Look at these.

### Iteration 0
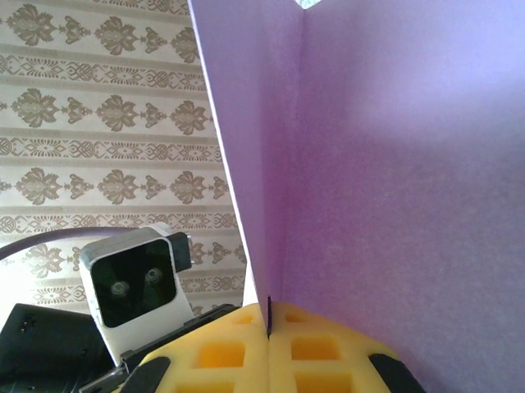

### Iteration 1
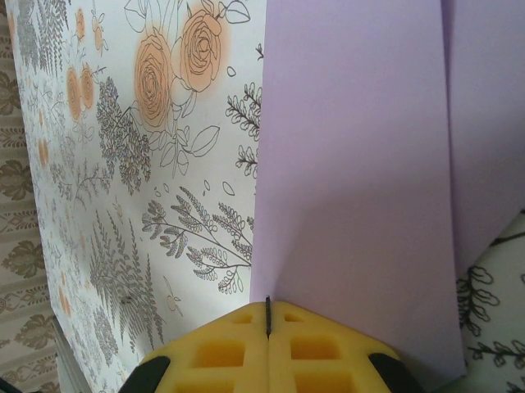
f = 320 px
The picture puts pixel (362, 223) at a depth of 7.1 centimetres.
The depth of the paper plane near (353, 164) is 7.1 centimetres.
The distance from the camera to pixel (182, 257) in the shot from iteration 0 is 18.2 centimetres.
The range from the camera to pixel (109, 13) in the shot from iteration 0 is 57.8 centimetres.
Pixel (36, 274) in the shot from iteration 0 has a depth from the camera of 59.3 centimetres.
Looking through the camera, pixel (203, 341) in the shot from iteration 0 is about 6.9 centimetres away.
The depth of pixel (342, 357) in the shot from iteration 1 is 6.4 centimetres.
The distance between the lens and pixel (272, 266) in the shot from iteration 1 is 9.6 centimetres.
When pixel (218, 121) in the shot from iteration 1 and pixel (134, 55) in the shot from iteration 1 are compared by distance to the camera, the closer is pixel (218, 121) in the shot from iteration 1.
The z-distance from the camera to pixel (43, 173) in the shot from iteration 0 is 57.8 centimetres.
